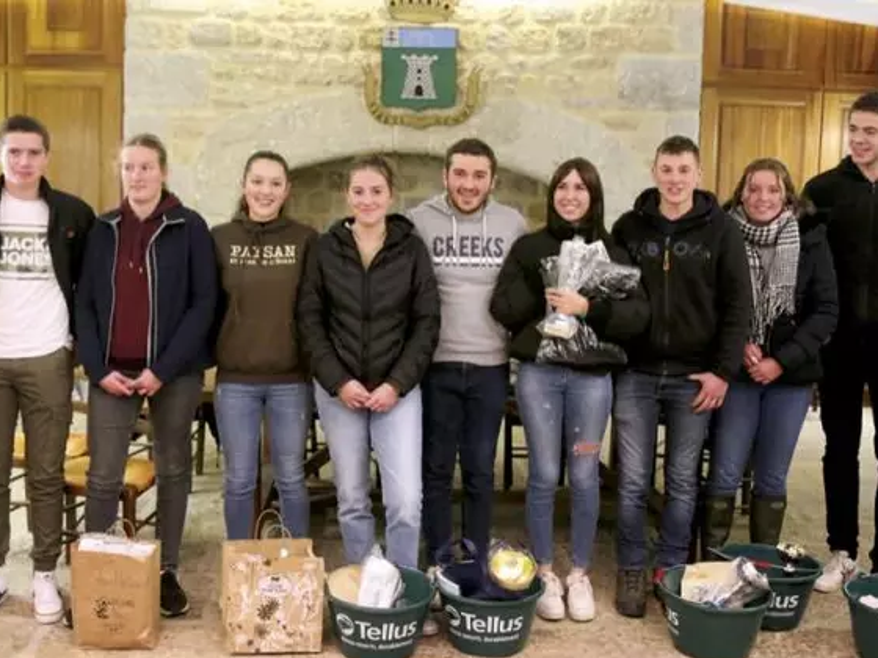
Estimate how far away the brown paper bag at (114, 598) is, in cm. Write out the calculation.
Endpoints: (112, 534), (112, 649)
Physical size: about 33.4 cm
Apparent size = 649 - 534 = 115 px
Focal length: about 1100 px
Distance from the camera = focal length * physical size / apparent size = 1100 * 33.4 / 115 = 319.5 cm
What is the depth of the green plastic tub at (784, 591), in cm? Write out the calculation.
Endpoints: (711, 558), (814, 558)
Physical size: about 32.2 cm
Apparent size = 814 - 711 = 103 px
Distance from the camera = focal length * physical size / apparent size = 1100 * 32.2 / 103 = 343.9 cm
